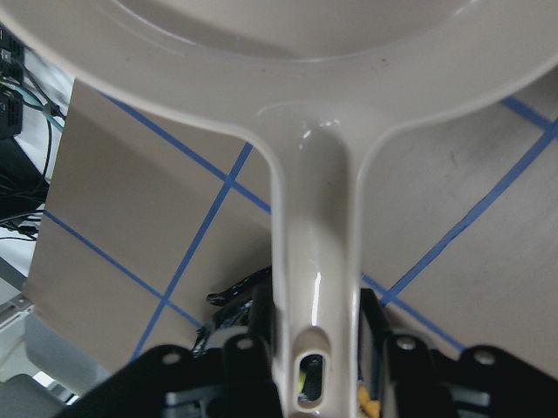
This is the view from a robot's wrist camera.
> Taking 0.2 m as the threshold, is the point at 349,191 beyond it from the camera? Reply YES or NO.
NO
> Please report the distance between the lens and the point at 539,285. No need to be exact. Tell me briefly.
Depth: 0.41 m.
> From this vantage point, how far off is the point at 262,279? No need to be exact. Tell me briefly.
It's 0.51 m away.
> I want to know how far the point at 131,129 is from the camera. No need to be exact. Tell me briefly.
0.50 m from the camera.
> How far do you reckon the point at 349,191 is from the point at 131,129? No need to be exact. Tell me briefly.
Around 0.42 m, point to point.
